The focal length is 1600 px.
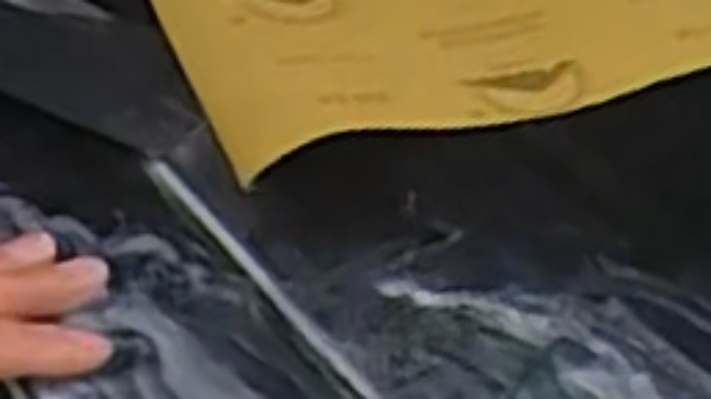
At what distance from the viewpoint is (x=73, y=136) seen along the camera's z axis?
0.545 metres

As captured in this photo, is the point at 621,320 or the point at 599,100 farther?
the point at 599,100

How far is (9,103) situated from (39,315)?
0.367ft

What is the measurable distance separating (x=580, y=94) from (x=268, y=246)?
0.437 feet

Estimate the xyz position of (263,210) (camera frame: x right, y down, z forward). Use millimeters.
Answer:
(-30, 4, 525)

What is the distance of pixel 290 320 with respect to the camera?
48.4cm

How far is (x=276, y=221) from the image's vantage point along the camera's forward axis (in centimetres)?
52.2

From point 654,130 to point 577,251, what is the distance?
0.231 ft

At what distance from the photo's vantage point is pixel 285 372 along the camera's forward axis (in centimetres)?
46.3

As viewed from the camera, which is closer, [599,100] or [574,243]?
[574,243]

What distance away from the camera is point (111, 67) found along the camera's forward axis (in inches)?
22.68

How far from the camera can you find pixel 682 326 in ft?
1.571

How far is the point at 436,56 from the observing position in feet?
1.918

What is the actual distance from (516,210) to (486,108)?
5.3cm

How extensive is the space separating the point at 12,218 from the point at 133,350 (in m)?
0.075

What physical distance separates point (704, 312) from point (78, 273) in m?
0.187

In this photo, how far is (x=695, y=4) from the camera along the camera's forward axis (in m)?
0.597

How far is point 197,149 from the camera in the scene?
21.76 inches

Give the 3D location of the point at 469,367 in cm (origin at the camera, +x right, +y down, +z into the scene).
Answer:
(3.3, 4.8, 46.8)

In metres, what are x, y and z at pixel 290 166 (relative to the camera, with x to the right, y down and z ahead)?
(-0.022, -0.011, 0.536)
